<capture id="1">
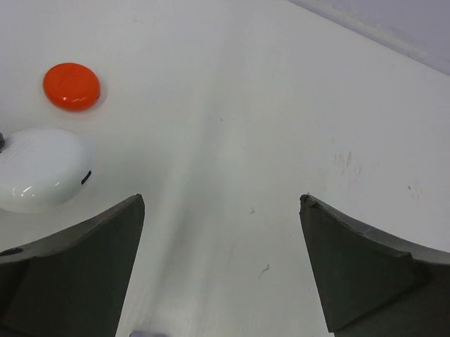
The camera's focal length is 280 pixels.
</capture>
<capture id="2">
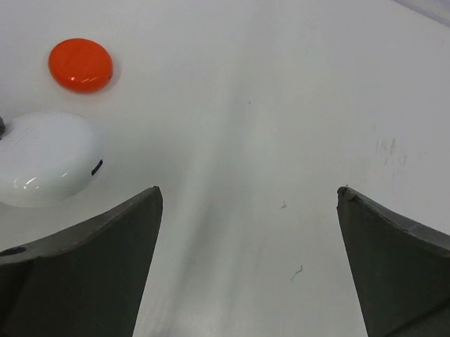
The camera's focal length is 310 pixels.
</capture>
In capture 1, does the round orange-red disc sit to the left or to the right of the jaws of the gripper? Left
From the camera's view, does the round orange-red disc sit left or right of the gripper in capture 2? Left
